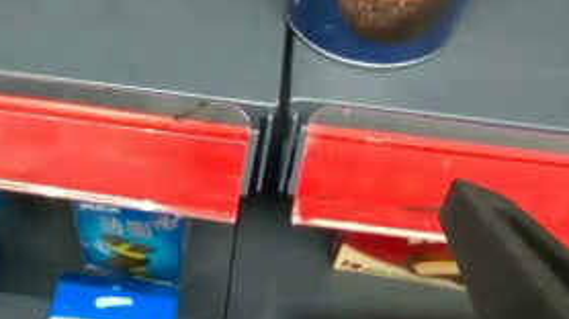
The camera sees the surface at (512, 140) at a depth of 27 centimetres.
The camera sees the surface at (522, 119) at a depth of 27 centimetres.
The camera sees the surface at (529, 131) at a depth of 26 centimetres.
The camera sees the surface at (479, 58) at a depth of 28 centimetres.
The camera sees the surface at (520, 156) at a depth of 27 centimetres.
